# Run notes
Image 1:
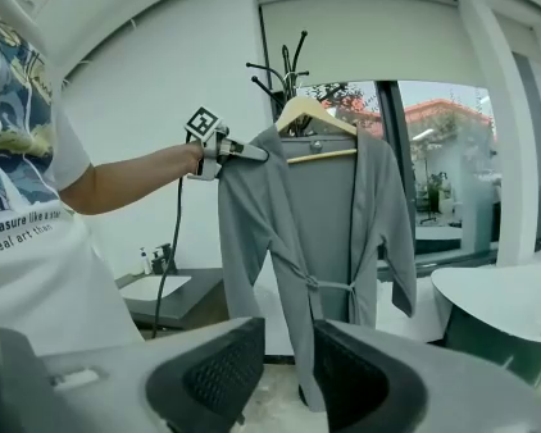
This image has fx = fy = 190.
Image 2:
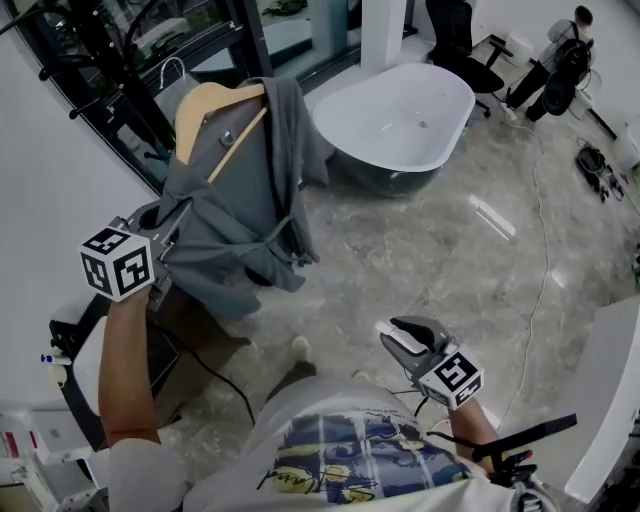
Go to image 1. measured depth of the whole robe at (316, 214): 45cm
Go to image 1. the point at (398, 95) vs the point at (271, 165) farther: The point at (398, 95)
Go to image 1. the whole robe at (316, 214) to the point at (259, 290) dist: 73cm
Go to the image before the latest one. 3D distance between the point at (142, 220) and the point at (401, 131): 168cm
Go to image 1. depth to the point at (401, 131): 95cm
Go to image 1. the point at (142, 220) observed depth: 114cm
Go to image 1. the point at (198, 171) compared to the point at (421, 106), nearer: The point at (198, 171)
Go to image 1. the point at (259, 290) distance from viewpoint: 104cm
